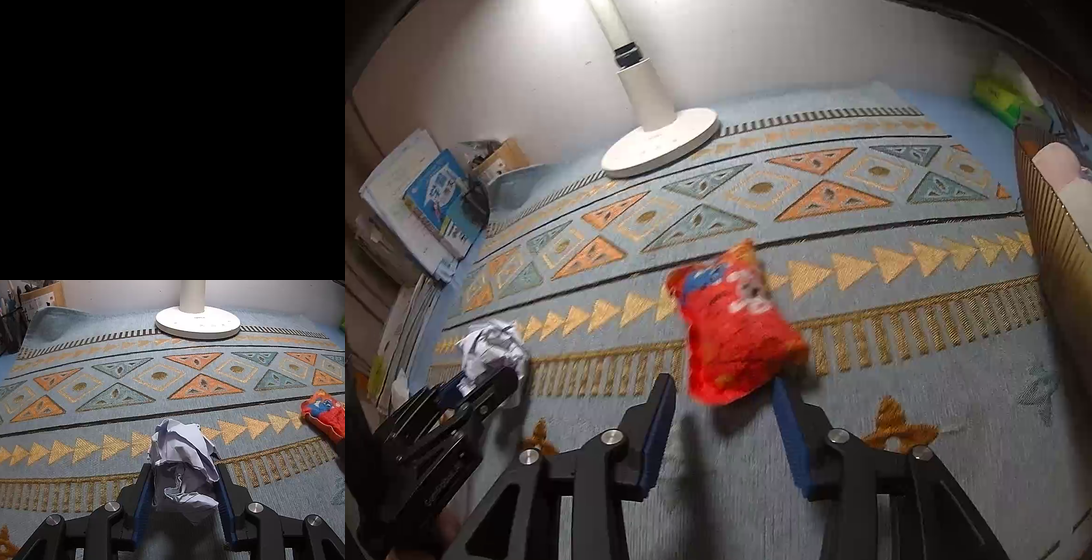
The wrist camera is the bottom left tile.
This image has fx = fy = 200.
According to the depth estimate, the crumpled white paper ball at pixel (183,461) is ten centimetres from the camera.
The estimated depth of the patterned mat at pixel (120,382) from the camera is twenty-three centimetres.
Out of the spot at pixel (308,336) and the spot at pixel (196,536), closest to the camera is the spot at pixel (196,536).
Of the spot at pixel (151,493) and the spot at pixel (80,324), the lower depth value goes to the spot at pixel (151,493).
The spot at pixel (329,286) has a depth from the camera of thirty-five centimetres.
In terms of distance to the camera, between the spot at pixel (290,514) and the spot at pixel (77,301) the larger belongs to the spot at pixel (77,301).
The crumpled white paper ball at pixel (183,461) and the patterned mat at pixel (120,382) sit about sixteen centimetres from each other.
